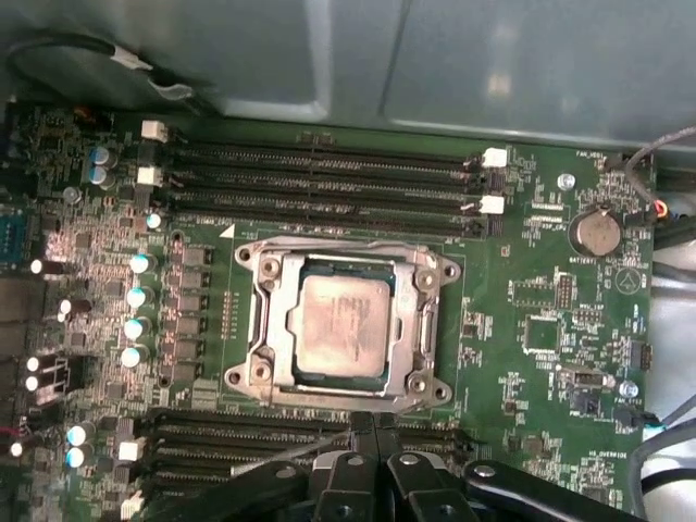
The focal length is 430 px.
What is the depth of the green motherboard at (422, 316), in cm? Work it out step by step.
Real size ≈ 27.9 cm
Edges: (43, 313), (646, 319)
Size in pixels = √((646 - 43)² + (319 - 313)²) = 603 px
Distance = focal length · real size / size in pixels = 430 · 27.9 / 603 = 19.9 cm
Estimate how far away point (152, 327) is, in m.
0.195
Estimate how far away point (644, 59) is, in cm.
13.1
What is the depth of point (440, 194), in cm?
19.8
